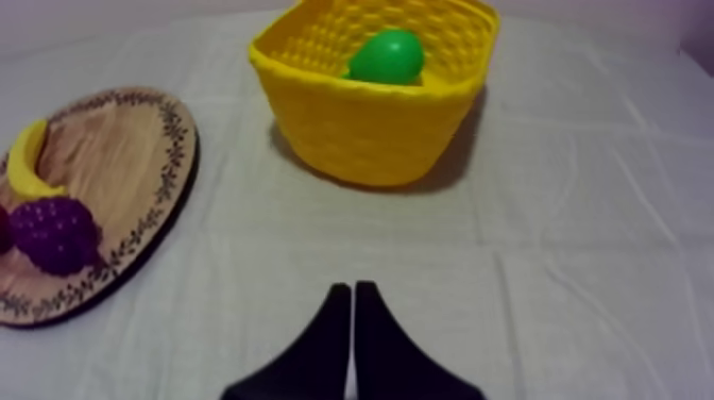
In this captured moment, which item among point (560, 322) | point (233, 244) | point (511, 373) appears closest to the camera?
point (511, 373)

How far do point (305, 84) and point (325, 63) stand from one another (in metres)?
0.16

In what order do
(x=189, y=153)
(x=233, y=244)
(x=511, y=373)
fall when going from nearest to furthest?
(x=511, y=373) < (x=233, y=244) < (x=189, y=153)

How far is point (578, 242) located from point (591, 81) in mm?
271

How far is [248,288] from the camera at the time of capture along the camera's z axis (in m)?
0.28

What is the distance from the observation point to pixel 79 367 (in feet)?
0.74

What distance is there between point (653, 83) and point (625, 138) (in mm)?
184

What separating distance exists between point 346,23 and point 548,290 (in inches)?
13.04

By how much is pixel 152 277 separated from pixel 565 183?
1.182 feet

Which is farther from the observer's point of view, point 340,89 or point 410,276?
point 410,276

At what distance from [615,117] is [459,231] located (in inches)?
10.79

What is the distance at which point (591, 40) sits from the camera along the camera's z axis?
53.9 cm

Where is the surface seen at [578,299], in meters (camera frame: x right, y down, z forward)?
(0.156, 0.073, 0.274)

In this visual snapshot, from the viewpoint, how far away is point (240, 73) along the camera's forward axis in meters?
0.46

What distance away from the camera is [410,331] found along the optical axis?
0.854ft

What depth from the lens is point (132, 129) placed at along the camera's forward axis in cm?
38.4

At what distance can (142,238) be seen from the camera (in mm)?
288

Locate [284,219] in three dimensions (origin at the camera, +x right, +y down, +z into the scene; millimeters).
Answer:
(-66, 14, 319)

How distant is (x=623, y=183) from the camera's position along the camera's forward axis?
13.84 inches

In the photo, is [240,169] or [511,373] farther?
[240,169]

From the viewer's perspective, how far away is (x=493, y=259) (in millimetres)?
298

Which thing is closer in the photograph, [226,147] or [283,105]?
[283,105]

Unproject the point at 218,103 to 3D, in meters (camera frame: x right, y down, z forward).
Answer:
(-0.163, -0.106, 0.418)
